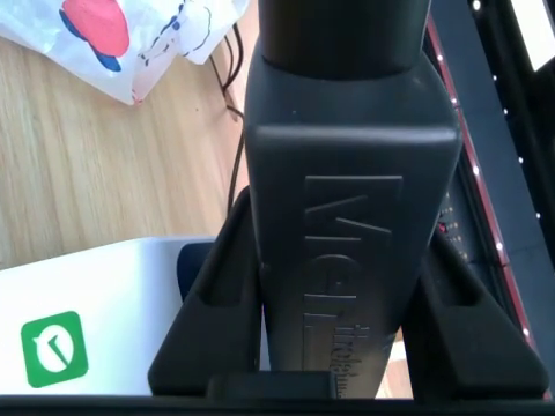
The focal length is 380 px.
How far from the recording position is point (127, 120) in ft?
0.752

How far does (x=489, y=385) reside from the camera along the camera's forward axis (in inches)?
2.42

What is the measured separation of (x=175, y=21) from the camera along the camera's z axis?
19.5 cm

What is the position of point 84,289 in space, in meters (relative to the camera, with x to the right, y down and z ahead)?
(-0.053, 0.022, 0.107)

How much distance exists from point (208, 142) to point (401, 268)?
0.306 metres

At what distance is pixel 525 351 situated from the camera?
66 millimetres

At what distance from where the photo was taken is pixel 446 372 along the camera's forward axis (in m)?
0.067

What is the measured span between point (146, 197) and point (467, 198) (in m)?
2.061

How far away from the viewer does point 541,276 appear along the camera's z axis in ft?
7.004

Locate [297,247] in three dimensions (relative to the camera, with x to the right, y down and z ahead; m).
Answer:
(0.004, 0.007, 0.070)

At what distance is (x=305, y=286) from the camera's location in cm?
7.9

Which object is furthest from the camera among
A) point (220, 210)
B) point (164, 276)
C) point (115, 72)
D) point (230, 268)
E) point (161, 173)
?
point (220, 210)

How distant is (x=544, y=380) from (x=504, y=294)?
2.317 meters

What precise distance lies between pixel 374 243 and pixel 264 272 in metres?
0.023

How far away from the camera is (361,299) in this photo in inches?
3.21

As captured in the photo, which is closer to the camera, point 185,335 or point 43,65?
point 185,335

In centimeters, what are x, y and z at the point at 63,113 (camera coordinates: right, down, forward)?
(-9.7, -4.3, 17.7)

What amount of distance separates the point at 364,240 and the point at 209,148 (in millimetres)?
305

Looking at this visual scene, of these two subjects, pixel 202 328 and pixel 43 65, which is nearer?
pixel 202 328

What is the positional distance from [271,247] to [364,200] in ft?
0.066

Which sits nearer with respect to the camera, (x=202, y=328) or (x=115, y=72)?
(x=202, y=328)

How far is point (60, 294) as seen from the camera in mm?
107

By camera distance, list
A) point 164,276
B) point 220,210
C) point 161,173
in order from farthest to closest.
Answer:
point 220,210 → point 161,173 → point 164,276
